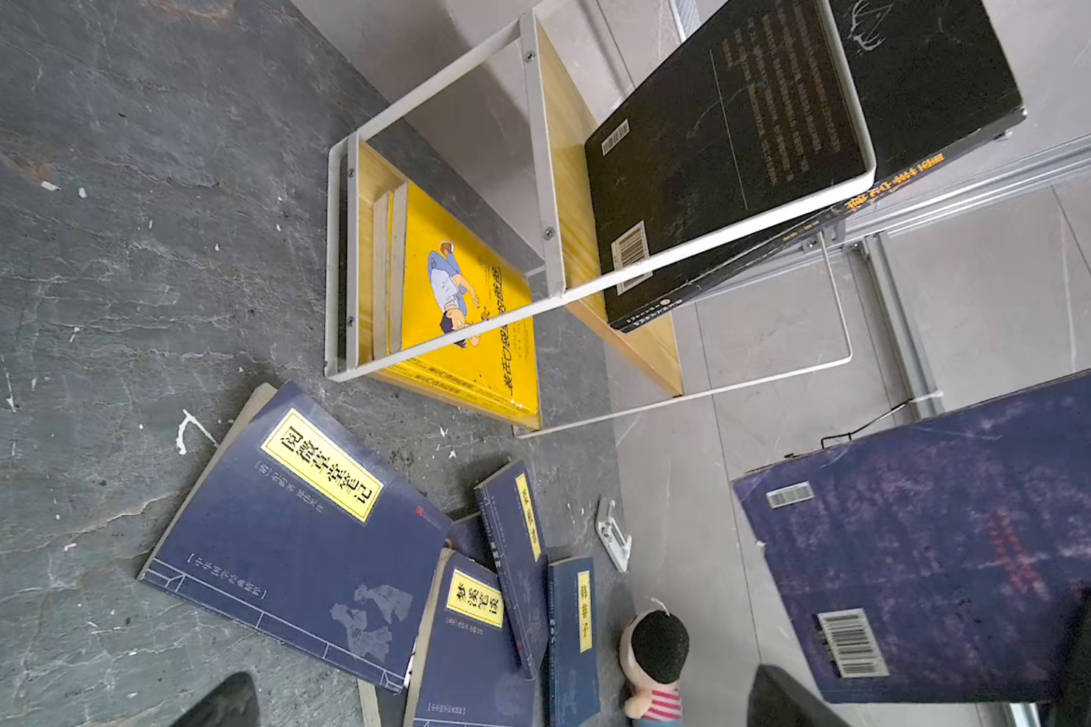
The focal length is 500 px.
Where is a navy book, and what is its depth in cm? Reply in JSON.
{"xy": [303, 538], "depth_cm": 32.7}
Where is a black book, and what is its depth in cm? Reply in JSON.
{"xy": [941, 99], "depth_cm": 21.3}
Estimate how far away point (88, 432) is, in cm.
25.6
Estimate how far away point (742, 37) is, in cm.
28.1
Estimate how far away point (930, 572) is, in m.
0.276
